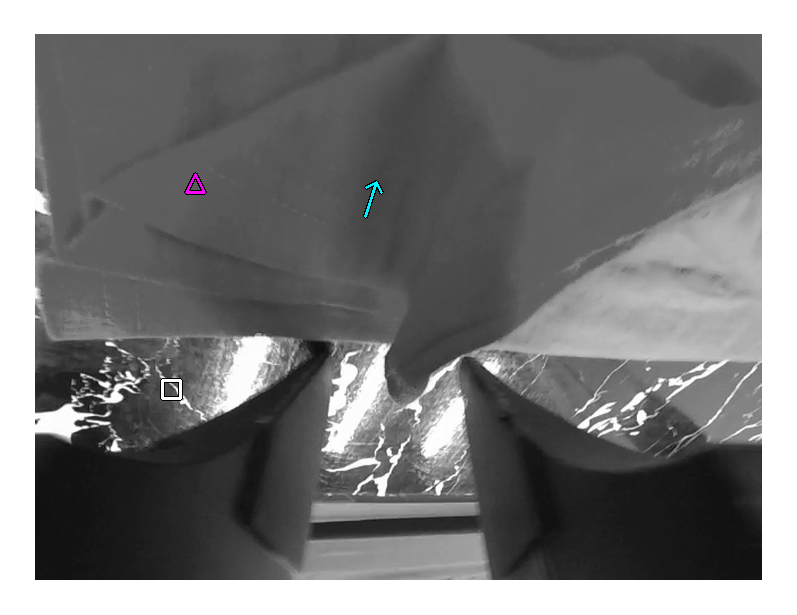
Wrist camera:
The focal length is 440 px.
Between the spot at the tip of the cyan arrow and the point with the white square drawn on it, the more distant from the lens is the point with the white square drawn on it.
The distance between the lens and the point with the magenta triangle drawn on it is 9.2 centimeters.
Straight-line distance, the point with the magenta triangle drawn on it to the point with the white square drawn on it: 7.9 centimeters.
